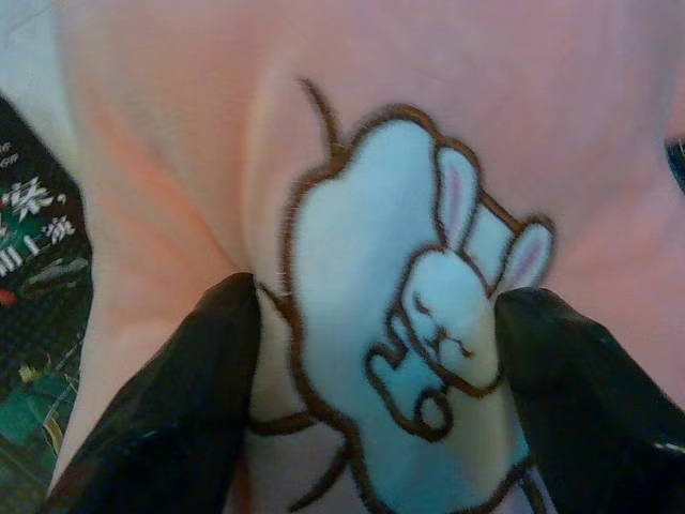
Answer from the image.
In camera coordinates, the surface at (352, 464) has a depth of 83mm.
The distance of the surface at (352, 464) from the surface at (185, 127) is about 74mm.
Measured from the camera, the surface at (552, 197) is 111mm away.
